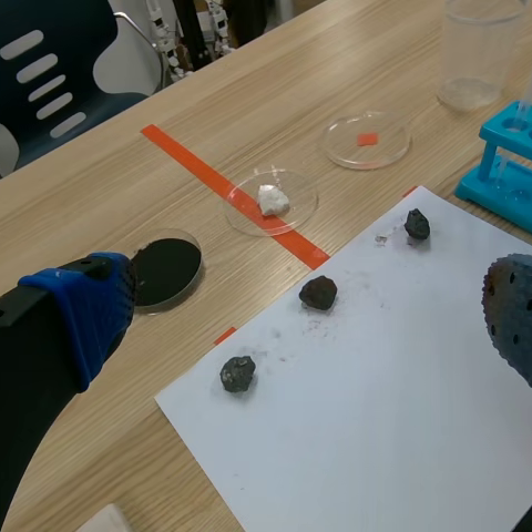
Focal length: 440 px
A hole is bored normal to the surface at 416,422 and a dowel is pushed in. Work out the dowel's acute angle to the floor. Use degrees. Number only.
90

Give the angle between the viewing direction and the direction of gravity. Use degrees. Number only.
40

